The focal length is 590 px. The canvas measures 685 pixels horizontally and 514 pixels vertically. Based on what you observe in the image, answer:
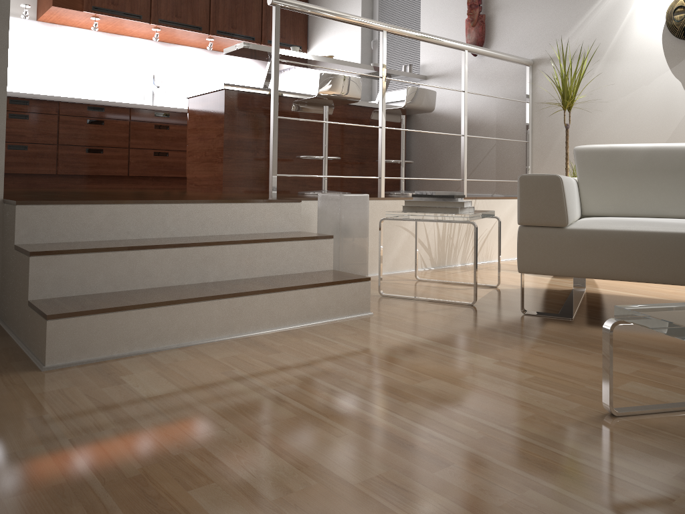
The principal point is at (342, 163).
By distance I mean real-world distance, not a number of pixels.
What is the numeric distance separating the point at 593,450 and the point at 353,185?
384cm

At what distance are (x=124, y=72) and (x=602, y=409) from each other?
225 inches

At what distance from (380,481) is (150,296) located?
1120 millimetres

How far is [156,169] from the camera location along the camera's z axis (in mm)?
5634

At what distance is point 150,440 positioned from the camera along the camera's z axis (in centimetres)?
119

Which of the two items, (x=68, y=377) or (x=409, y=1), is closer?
(x=68, y=377)

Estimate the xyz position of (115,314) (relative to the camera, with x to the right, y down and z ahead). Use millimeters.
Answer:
(-676, 452, 1745)

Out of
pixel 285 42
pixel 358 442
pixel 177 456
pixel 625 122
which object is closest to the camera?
pixel 177 456

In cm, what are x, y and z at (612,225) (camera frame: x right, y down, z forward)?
(102, 24, 220)

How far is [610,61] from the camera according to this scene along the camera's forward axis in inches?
157

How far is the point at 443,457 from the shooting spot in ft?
3.73

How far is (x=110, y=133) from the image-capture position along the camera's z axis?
5367mm

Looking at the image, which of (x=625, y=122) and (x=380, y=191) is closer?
(x=380, y=191)

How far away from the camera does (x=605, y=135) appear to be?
13.1 feet

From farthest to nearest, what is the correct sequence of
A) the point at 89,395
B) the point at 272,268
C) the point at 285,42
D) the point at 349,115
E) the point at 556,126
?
the point at 285,42, the point at 349,115, the point at 556,126, the point at 272,268, the point at 89,395

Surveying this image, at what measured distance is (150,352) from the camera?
5.90 ft

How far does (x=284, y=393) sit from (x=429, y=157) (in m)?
3.94

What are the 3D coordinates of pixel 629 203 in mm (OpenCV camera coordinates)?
(1313, 185, 2678)

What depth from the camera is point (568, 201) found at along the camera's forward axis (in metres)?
2.28

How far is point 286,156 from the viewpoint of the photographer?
456 centimetres

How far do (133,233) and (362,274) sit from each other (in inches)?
45.4

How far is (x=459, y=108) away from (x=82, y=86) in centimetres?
369
